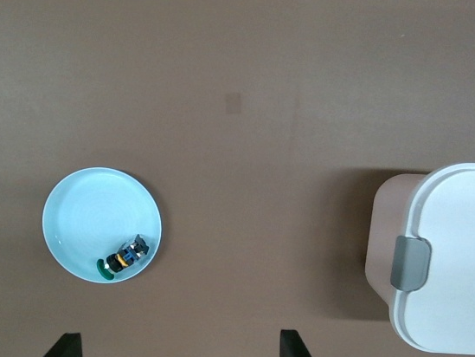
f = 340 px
Seen from the wrist camera, the small green-capped switch is offset from the fingertips by 4 inches left.
Seen from the wrist camera, the container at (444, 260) is offset from the fingertips by 11 inches right.
Seen from the wrist camera, the blue plate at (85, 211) is offset from the fingertips by 7 inches left.
Seen from the hand camera, aiming at the blue plate calls for a shift up.
The forward distance from the fingertips along the gripper's axis to the blue plate is 15 inches.
The approach depth from the fingertips to the small green-capped switch is about 13 inches.
Looking through the camera, the container is about 15 inches away.
